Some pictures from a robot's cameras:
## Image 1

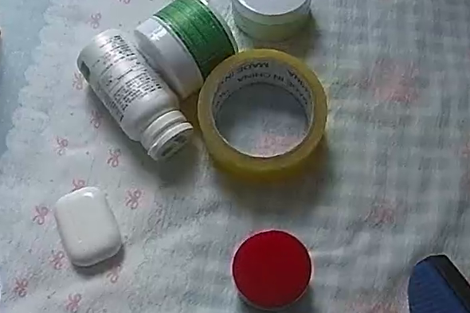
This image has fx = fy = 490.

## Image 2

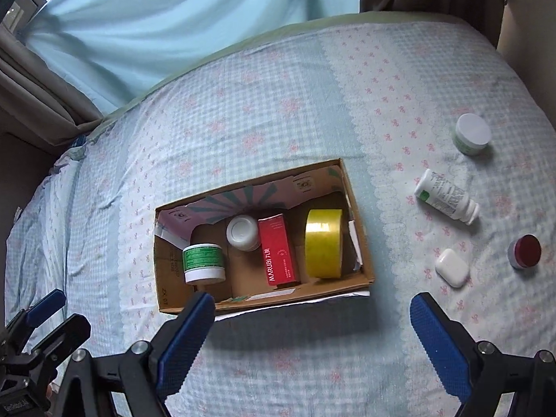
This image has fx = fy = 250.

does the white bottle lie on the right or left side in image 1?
left
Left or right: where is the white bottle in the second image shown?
right
